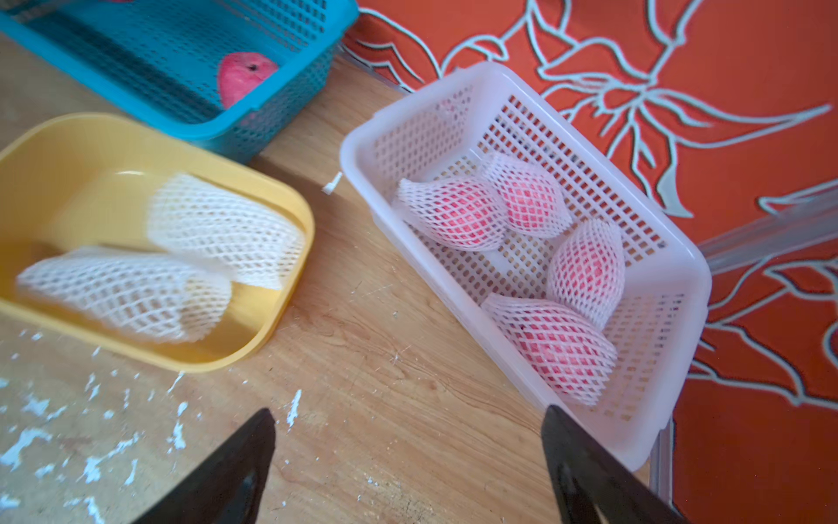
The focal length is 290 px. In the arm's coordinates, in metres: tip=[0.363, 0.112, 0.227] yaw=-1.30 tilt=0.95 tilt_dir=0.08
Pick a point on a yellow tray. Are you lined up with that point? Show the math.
Yellow tray: pixel (68, 154)
Where the gripper would land if lowered straight down: (354, 415)
Error right in the image ~ -0.282 m
Error up in the image ~ 0.198 m
Image right, in the arm's axes = (cos(yaw), sin(yaw)) = (cos(-1.30), sin(-1.30)) = (0.267, -0.964)
Image up, in the arm's axes = (-sin(yaw), cos(yaw)) = (0.964, 0.267)
Move = error right * image right + error up * image up = -0.282 * (0.267, -0.964) + 0.198 * (0.964, 0.267) = (0.116, 0.325) m
New position = tip + move = (0.363, 0.112) + (0.116, 0.325) = (0.479, 0.437) m
Length of the move = sqrt(0.116**2 + 0.325**2) = 0.345 m
Lined up (within 0.02 m)? 0.345 >= 0.02, so no
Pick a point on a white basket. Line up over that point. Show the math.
White basket: pixel (688, 295)
Where the gripper would land if lowered straight down: (354, 415)
Error right in the image ~ 0.329 m
Error up in the image ~ 0.107 m
Image right, in the arm's axes = (cos(yaw), sin(yaw)) = (cos(-1.30), sin(-1.30)) = (0.267, -0.964)
Image up, in the arm's axes = (-sin(yaw), cos(yaw)) = (0.964, 0.267)
Move = error right * image right + error up * image up = 0.329 * (0.267, -0.964) + 0.107 * (0.964, 0.267) = (0.191, -0.289) m
New position = tip + move = (0.363, 0.112) + (0.191, -0.289) = (0.554, -0.177) m
Length of the move = sqrt(0.191**2 + (-0.289)**2) = 0.346 m
Lined up before moving (within 0.02 m)? 0.346 >= 0.02, so no
